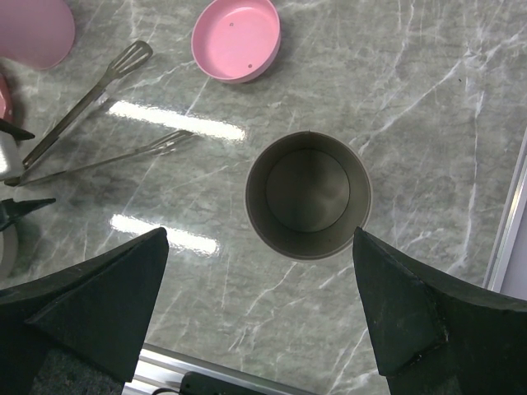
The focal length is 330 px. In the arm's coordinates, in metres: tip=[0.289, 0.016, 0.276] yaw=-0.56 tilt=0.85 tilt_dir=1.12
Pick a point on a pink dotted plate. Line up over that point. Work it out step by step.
Pink dotted plate: pixel (236, 32)
Going straight down, the gripper lands at: (293, 204)
Error right in the picture ≈ -0.072 m
Error up in the picture ≈ 0.216 m
Picture right, in the arm's axes = (cos(yaw), sin(yaw)) = (cos(-0.56), sin(-0.56)) = (0.847, -0.531)
Picture up, in the arm's axes = (-sin(yaw), cos(yaw)) = (0.531, 0.847)
Move = error right × picture right + error up × picture up = -0.072 × (0.847, -0.531) + 0.216 × (0.531, 0.847) = (0.054, 0.221) m
New position = tip + move = (0.289, 0.016) + (0.054, 0.221) = (0.343, 0.237) m
Distance to move = √(0.054² + 0.221²) = 0.228 m
Lined up before the move (within 0.02 m)? 0.228 ≥ 0.02, so no
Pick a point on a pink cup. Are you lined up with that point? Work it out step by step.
Pink cup: pixel (37, 28)
Going straight down, the gripper lands at: (293, 204)
Error right in the picture ≈ -0.307 m
Error up in the picture ≈ 0.213 m
Picture right, in the arm's axes = (cos(yaw), sin(yaw)) = (cos(-0.56), sin(-0.56)) = (0.847, -0.531)
Picture up, in the arm's axes = (-sin(yaw), cos(yaw)) = (0.531, 0.847)
Move = error right × picture right + error up × picture up = -0.307 × (0.847, -0.531) + 0.213 × (0.531, 0.847) = (-0.147, 0.343) m
New position = tip + move = (0.289, 0.016) + (-0.147, 0.343) = (0.142, 0.359) m
Distance to move = √((-0.147)² + 0.343²) = 0.373 m
Lined up (within 0.02 m)? 0.373 ≥ 0.02, so no
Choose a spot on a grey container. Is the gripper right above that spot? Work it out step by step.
Grey container: pixel (308, 188)
Going straight down, the gripper lands at: (293, 204)
Error right in the picture ≈ 0.018 m
Error up in the picture ≈ 0.020 m
Picture right, in the arm's axes = (cos(yaw), sin(yaw)) = (cos(-0.56), sin(-0.56)) = (0.847, -0.531)
Picture up, in the arm's axes = (-sin(yaw), cos(yaw)) = (0.531, 0.847)
Move = error right × picture right + error up × picture up = 0.018 × (0.847, -0.531) + 0.020 × (0.531, 0.847) = (0.026, 0.007) m
New position = tip + move = (0.289, 0.016) + (0.026, 0.007) = (0.315, 0.023) m
Distance to move = √(0.026² + 0.007²) = 0.027 m
Lined up (within 0.02 m)? 0.027 ≥ 0.02, so no
